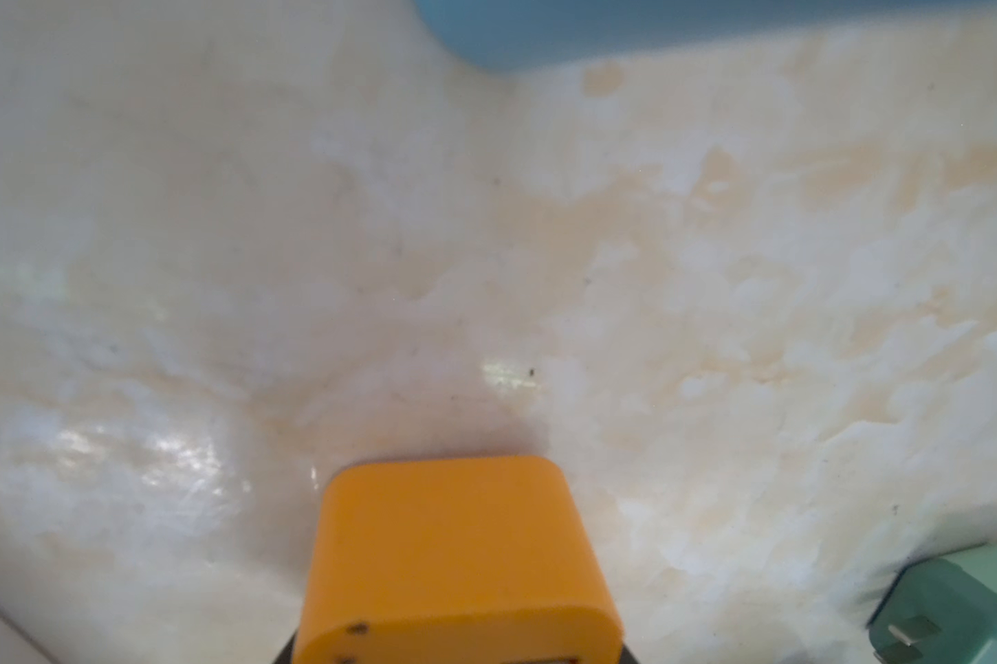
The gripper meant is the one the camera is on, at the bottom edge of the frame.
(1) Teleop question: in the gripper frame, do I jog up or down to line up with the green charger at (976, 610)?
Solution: down
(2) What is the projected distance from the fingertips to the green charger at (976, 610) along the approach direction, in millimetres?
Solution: 41
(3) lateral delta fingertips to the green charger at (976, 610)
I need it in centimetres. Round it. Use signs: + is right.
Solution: +17
